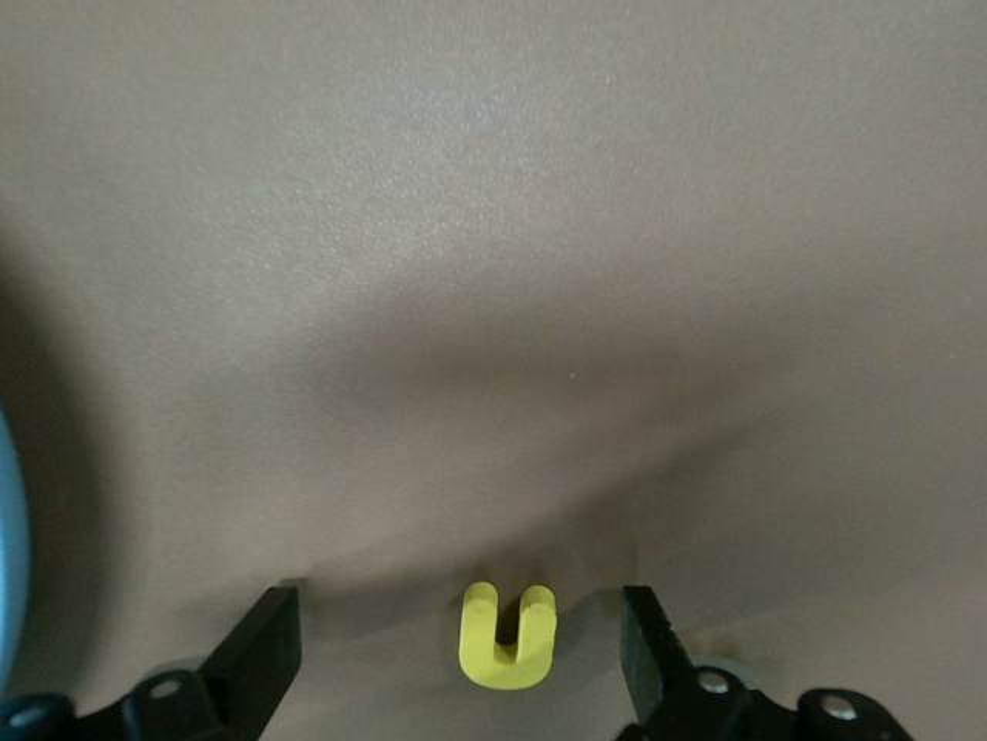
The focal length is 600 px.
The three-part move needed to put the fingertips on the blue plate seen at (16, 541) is 9 centimetres to the left, 3 centimetres up and 4 centimetres back.
